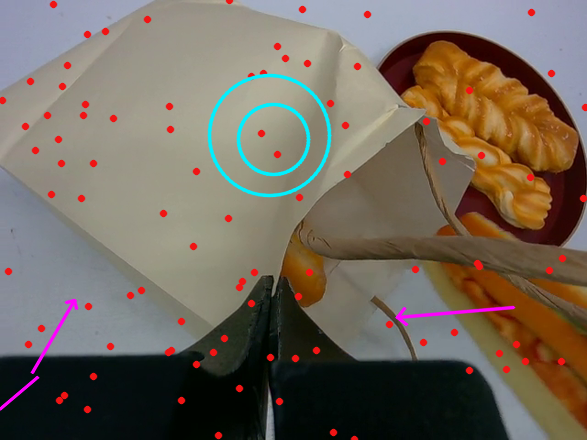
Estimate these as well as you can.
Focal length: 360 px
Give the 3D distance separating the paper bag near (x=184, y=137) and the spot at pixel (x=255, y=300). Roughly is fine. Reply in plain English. Best guess: 6 inches.
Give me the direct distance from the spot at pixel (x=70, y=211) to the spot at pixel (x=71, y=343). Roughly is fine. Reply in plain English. ~5 inches
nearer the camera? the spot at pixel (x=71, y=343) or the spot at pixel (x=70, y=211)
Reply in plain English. The spot at pixel (x=70, y=211) is closer to the camera.
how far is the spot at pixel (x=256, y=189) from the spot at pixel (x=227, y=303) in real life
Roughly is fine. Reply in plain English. Somewhere around 3 inches.
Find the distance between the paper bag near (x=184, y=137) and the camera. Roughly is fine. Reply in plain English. 9 inches.
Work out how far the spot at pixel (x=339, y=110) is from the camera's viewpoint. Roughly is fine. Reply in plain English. I'd estimate 8 inches.
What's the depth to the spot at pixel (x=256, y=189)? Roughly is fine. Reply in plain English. I'd estimate 8 inches.
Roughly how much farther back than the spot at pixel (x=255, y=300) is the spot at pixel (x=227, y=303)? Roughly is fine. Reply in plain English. Roughly 3 inches.
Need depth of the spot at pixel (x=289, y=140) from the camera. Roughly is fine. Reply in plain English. I'd say 8 inches.
